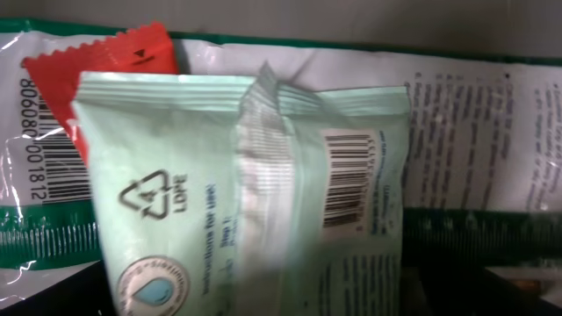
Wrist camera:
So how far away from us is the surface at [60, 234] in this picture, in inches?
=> Depth: 3.5 in.
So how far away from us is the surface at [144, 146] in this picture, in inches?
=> Depth: 2.7 in.
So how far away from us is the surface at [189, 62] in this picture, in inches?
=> Depth: 3.5 in.
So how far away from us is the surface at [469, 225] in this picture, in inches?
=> Depth: 3.9 in.
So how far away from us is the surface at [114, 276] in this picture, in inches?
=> Depth: 2.6 in.
